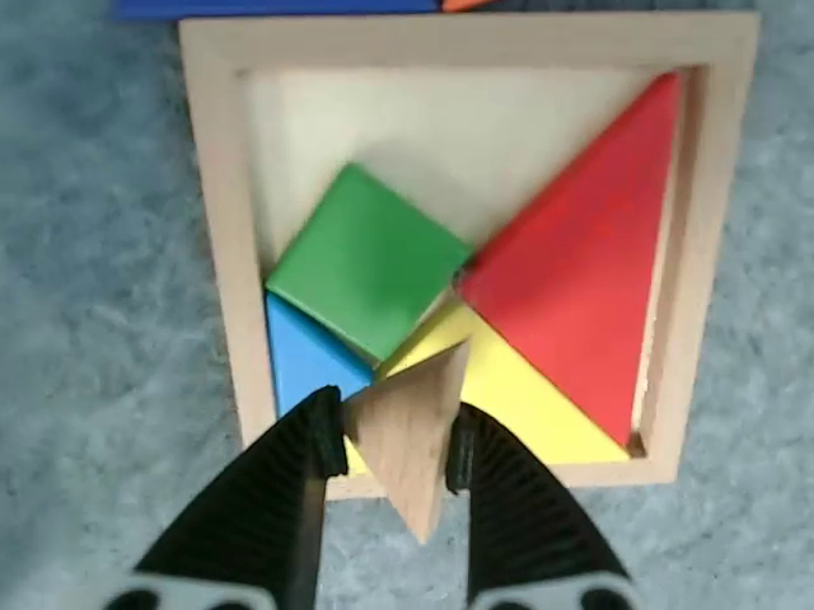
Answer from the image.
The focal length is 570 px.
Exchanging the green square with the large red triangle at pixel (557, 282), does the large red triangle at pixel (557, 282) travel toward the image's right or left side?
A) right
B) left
B
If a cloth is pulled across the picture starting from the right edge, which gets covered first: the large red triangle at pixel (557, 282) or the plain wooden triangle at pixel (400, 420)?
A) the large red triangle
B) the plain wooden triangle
A
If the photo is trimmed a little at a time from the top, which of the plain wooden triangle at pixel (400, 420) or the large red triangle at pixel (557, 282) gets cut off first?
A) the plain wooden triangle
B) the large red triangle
B
